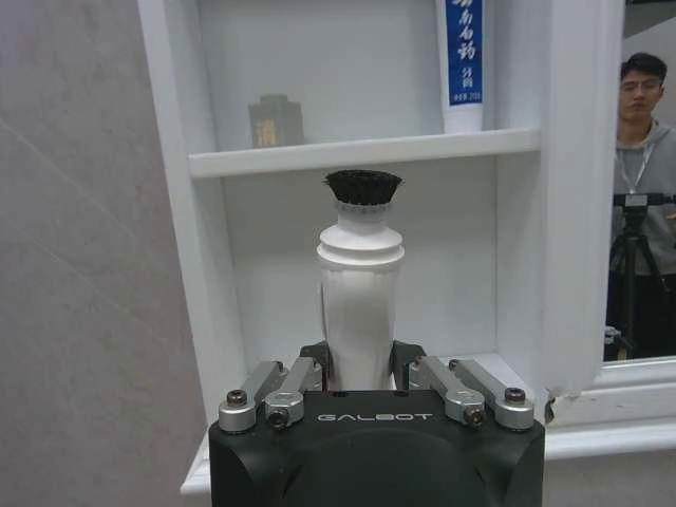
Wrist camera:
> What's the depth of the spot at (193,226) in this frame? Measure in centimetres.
29.8 cm.
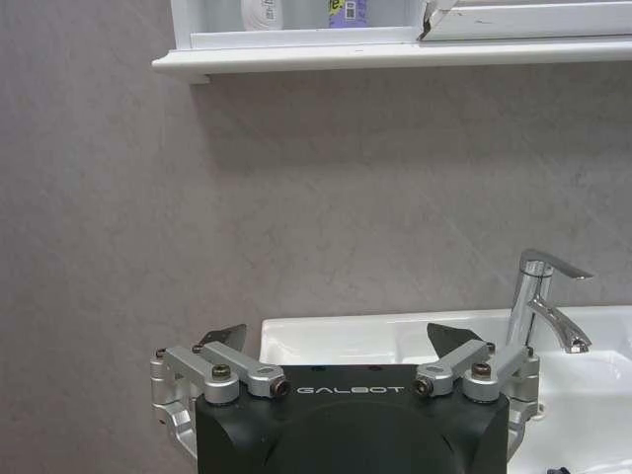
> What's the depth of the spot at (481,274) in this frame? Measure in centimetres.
62.7 cm.
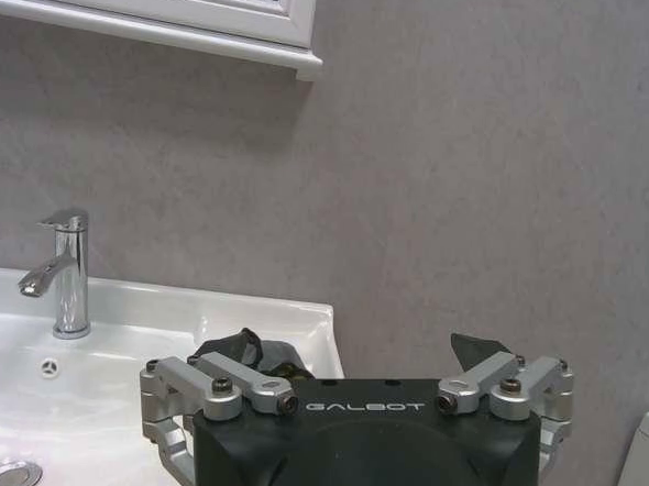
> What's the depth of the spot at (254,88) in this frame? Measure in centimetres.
67.5 cm.
